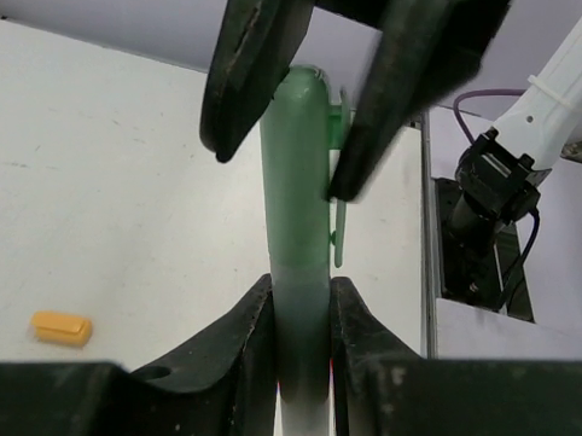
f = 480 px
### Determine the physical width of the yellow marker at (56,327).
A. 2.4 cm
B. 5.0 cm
A

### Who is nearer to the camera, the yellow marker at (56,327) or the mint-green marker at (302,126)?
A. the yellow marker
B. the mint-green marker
B

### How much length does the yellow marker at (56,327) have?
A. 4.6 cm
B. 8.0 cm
A

